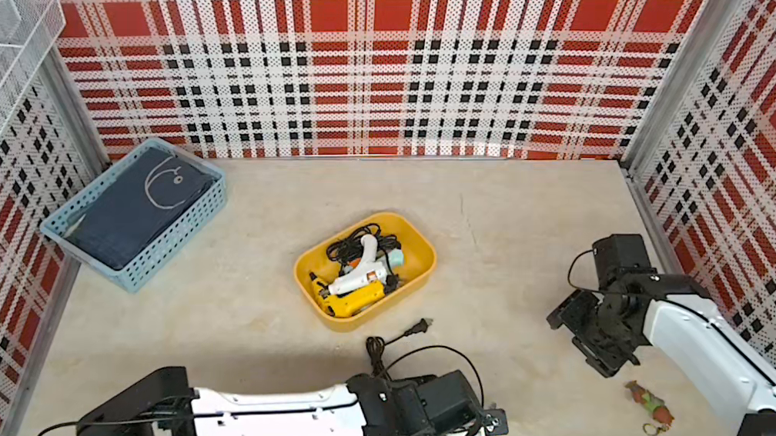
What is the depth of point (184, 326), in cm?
98.8
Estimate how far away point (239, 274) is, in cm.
105.7
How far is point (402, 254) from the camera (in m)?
1.03
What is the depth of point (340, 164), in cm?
124.7
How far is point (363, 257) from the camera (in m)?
0.99
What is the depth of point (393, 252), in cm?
103.8
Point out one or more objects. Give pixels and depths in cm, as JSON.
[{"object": "dark blue folded cloth", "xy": [158, 184], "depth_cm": 109.3}]
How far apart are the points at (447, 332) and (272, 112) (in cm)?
58.3
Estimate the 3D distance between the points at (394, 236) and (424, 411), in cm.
47.2
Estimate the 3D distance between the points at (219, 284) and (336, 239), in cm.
23.6
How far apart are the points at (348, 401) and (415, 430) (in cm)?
9.5
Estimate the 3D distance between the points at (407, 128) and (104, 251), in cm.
66.9
